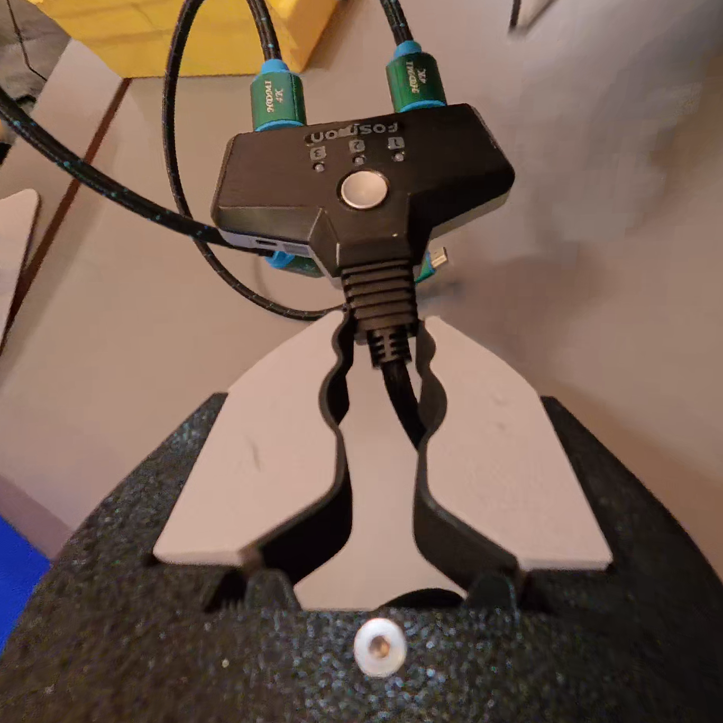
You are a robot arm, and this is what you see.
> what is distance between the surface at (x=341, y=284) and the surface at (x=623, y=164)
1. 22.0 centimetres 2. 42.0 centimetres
1
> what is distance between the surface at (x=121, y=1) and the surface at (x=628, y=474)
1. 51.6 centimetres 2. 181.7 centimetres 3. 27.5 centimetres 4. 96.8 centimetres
1
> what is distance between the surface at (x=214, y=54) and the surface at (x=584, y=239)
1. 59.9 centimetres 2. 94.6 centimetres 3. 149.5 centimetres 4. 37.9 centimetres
4
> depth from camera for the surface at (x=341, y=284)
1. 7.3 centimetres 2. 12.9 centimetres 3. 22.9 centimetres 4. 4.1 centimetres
2
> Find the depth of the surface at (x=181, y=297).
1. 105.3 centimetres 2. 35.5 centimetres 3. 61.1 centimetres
2
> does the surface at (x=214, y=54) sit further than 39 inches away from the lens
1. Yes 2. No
2
